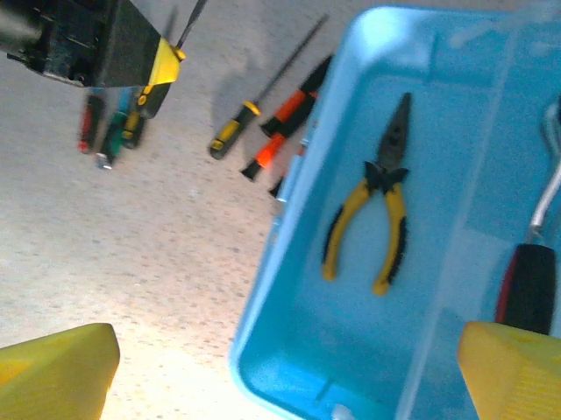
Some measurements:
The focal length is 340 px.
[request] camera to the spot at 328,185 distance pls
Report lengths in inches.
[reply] 10.9
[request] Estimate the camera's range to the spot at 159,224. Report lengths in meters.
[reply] 0.327
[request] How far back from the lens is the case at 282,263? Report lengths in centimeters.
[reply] 22.9
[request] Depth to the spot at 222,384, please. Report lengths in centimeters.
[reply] 27.5
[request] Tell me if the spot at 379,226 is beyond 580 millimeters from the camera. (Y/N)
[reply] N
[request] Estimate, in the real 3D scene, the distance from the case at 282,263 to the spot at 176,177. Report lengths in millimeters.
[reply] 162
